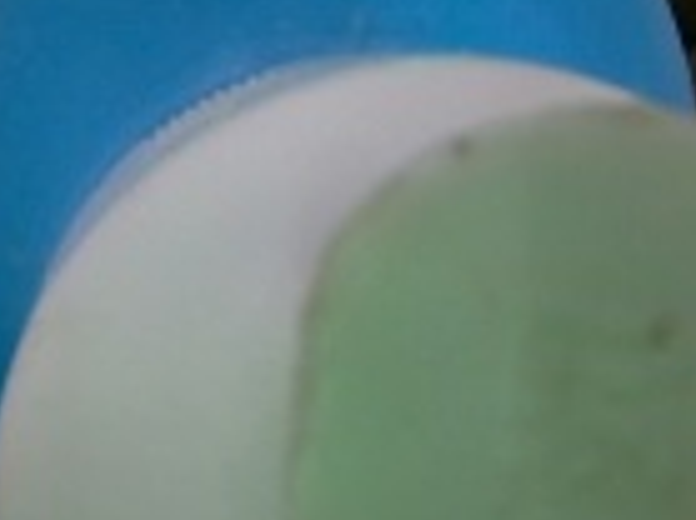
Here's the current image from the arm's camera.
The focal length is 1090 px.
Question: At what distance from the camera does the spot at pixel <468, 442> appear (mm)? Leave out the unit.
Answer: 55

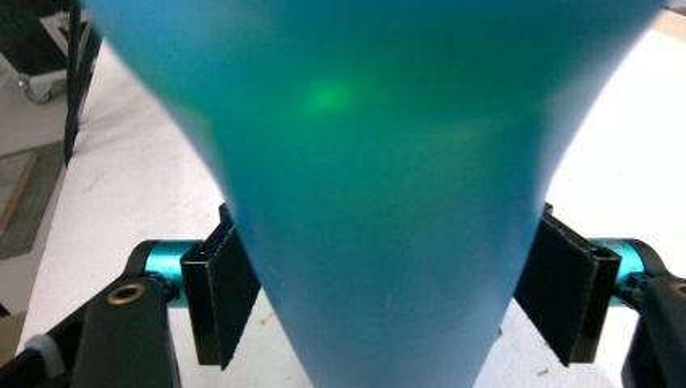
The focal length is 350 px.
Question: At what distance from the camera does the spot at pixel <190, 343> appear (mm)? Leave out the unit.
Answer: 166

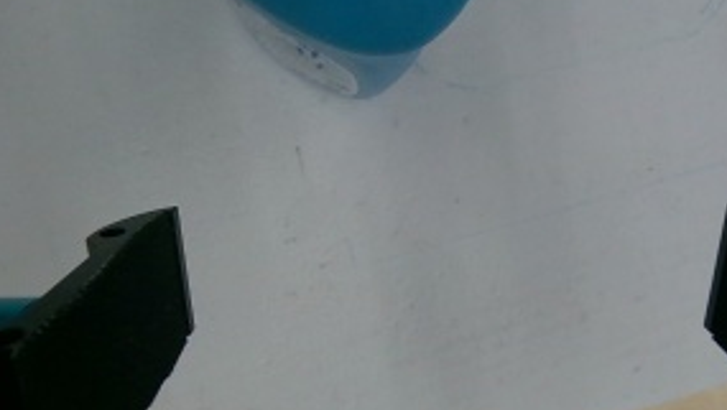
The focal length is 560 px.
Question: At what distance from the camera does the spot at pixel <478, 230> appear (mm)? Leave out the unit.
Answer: 283

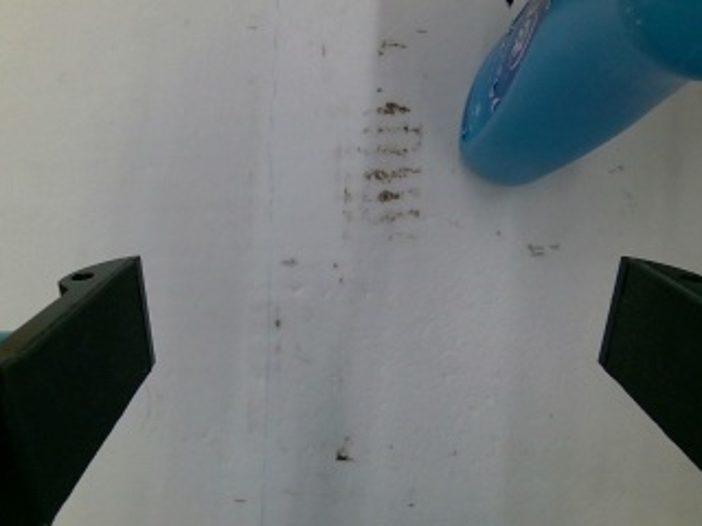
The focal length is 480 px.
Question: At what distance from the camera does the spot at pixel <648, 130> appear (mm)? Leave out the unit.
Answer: 248

